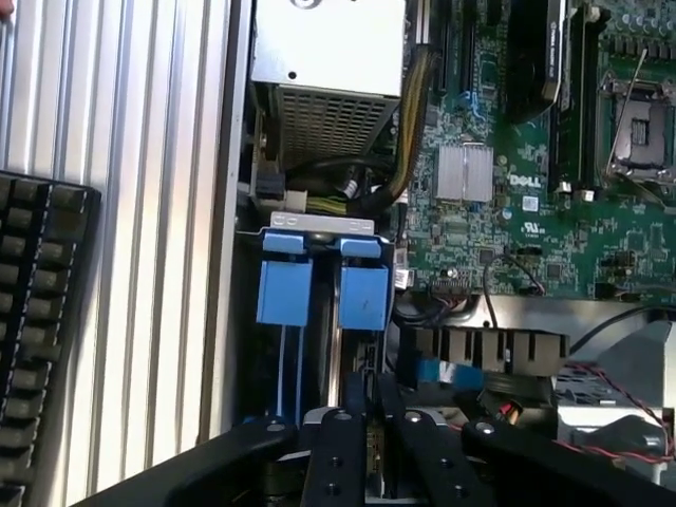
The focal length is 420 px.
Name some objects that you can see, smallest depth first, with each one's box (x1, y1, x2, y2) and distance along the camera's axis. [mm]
1. silver heat sink: [251, 0, 406, 167], 170 mm
2. black keyboard: [0, 171, 100, 507], 285 mm
3. silver heat sink: [433, 144, 493, 203], 321 mm
4. green computer motherboard: [406, 0, 676, 302], 321 mm

